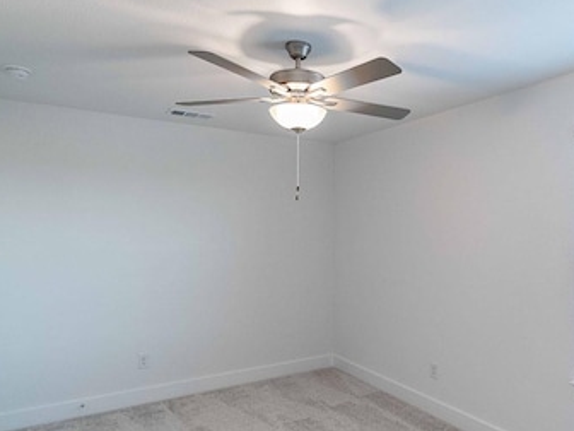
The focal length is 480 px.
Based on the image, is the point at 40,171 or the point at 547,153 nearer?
the point at 547,153

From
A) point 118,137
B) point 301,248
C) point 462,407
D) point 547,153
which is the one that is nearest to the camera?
point 547,153

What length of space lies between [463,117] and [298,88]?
1.80 metres

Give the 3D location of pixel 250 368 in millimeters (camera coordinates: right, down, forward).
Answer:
(-331, 1507, 4797)

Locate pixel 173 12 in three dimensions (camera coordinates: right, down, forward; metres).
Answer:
(-0.48, -0.88, 2.23)

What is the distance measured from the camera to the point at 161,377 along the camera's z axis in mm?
4456

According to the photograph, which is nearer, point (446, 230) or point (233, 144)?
point (446, 230)

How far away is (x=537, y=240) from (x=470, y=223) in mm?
617

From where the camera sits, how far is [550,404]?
110 inches

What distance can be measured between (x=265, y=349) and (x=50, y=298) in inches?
76.3

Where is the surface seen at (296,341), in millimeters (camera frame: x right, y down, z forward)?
(125, 1320, 5047)

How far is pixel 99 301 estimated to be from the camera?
4262mm

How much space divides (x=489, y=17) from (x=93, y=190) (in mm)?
3365

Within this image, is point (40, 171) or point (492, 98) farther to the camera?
point (40, 171)

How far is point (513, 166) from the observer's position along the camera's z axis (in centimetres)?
310

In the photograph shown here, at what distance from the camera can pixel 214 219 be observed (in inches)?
185

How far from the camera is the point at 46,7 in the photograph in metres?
2.29

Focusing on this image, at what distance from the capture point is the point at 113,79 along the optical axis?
129 inches

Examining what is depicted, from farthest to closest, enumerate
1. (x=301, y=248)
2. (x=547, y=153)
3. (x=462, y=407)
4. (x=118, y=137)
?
(x=301, y=248) > (x=118, y=137) > (x=462, y=407) > (x=547, y=153)

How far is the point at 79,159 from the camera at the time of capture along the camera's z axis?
13.8ft

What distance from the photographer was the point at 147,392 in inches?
173

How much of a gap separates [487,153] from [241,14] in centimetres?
203

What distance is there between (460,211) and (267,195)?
206 cm
